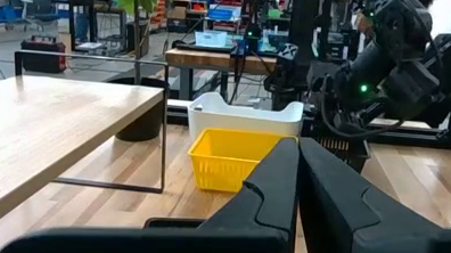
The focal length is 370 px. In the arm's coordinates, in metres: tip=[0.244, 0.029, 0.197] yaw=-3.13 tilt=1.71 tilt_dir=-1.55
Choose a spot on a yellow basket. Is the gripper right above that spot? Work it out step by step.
Yellow basket: pixel (227, 158)
Spot straight below the gripper: below the picture
Offset right in the picture ≈ -0.057 m
Offset up in the picture ≈ 0.367 m
Picture right, in the arm's axes = (cos(yaw), sin(yaw)) = (cos(-3.13), sin(-3.13)) = (-1.000, -0.012)
Picture up, in the arm's axes = (-sin(yaw), cos(yaw)) = (0.012, -1.000)
Move = offset right × picture right + offset up × picture up = -0.057 × (-1.000, -0.012) + 0.367 × (0.012, -1.000) = (0.061, -0.366) m
Goal = tip + move = (0.244, 0.029) + (0.061, -0.366) = (0.305, -0.337) m
Distance to move = √(0.061² + (-0.366)²) = 0.371 m
Lined up (within 0.02 m)? 0.371 ≥ 0.02, so no
